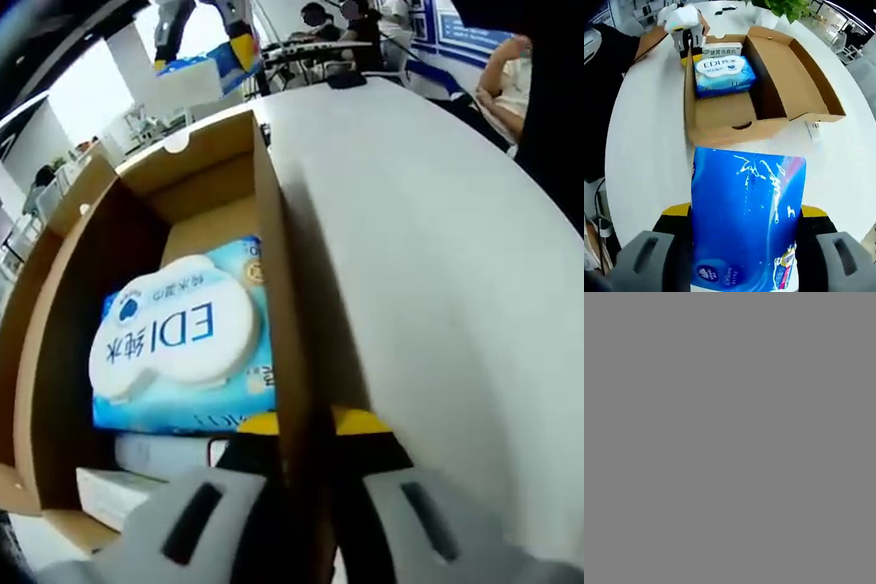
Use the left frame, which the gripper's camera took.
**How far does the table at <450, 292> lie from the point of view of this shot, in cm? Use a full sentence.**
Along the camera's viewing axis, the table at <450, 292> is 15.1 cm out.

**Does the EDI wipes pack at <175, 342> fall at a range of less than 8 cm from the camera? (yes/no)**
No

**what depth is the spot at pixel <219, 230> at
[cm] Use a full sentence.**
The distance between the lens and the spot at pixel <219, 230> is 23.5 cm.

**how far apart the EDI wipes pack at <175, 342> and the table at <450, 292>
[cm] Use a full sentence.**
Measured point to point, the EDI wipes pack at <175, 342> and the table at <450, 292> are 16.9 cm apart.

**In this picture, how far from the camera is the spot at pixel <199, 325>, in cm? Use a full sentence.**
The distance from the camera to the spot at pixel <199, 325> is 10.9 cm.

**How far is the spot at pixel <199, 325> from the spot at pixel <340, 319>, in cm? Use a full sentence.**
Between the spot at pixel <199, 325> and the spot at pixel <340, 319>, the distance is 9.1 cm.

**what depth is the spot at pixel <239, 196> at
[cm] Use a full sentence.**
The camera's distance to the spot at pixel <239, 196> comes out to 25.1 cm.

